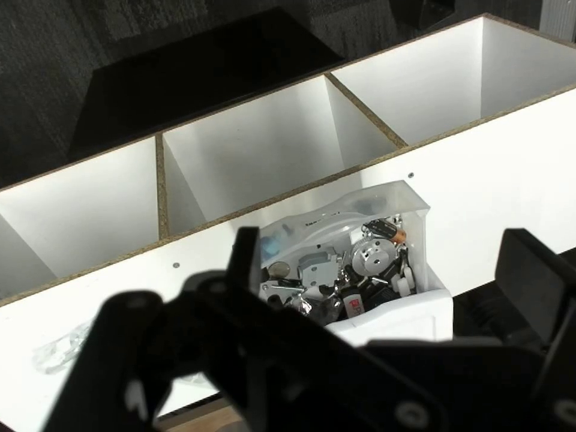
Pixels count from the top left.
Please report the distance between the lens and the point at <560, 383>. Around 7.2 cm.
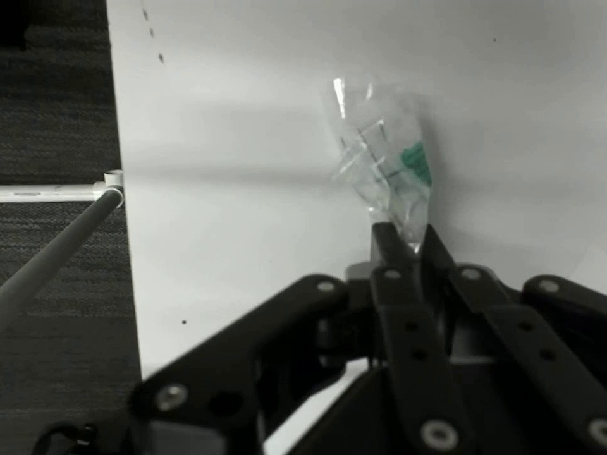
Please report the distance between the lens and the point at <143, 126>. Around 15.4 cm.
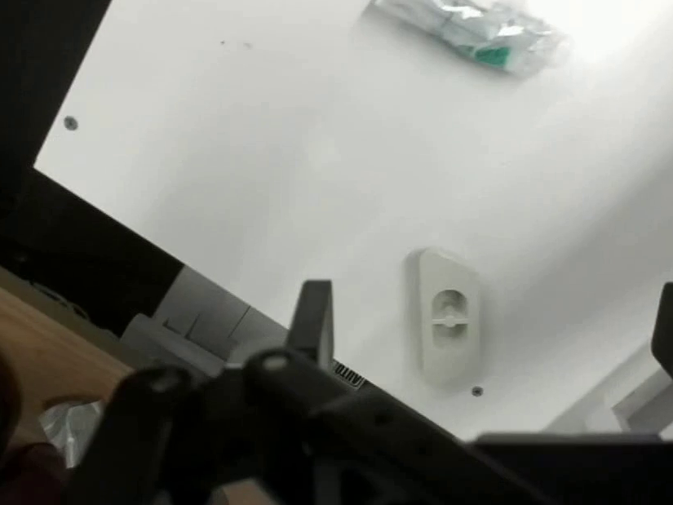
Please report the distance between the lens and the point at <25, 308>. Around 48.6 cm.
